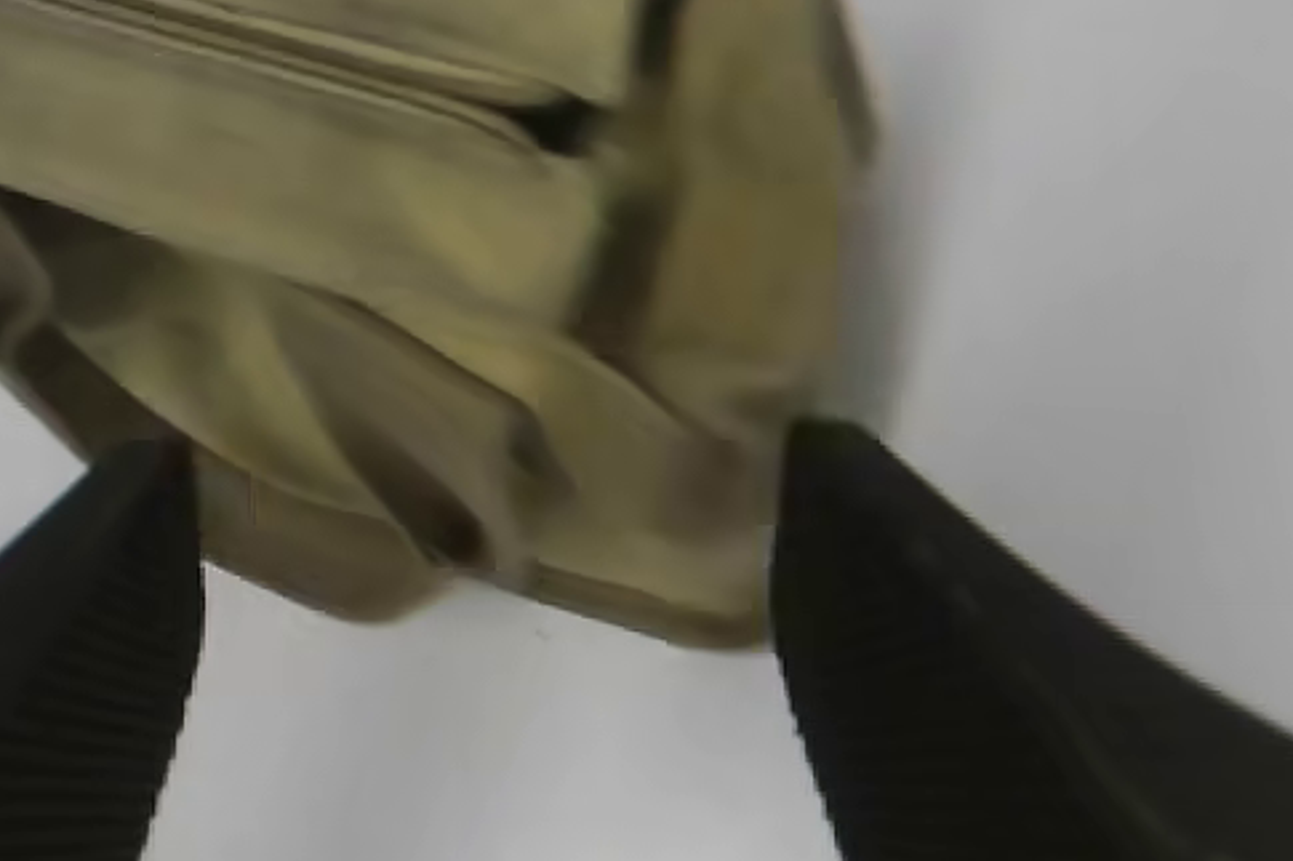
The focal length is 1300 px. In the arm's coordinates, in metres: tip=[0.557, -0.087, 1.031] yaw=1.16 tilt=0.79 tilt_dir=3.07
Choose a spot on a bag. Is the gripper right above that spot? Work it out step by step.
Bag: pixel (233, 126)
Where the gripper would land: (760, 623)
Offset right in the picture ≈ -0.076 m
Offset up in the picture ≈ 0.087 m
Picture right, in the arm's axes = (cos(yaw), sin(yaw)) = (cos(1.16), sin(1.16)) = (0.399, 0.917)
Picture up, in the arm's axes = (-sin(yaw), cos(yaw)) = (-0.917, 0.399)
Move = offset right · picture right + offset up · picture up = -0.076 · (0.399, 0.917) + 0.087 · (-0.917, 0.399) = (-0.110, -0.035) m
Goal = tip + move = (0.557, -0.087) + (-0.110, -0.035) = (0.447, -0.122) m
Distance to move = √((-0.110)² + (-0.035)²) = 0.115 m
Lined up (within 0.02 m)? 0.115 ≥ 0.02, so no
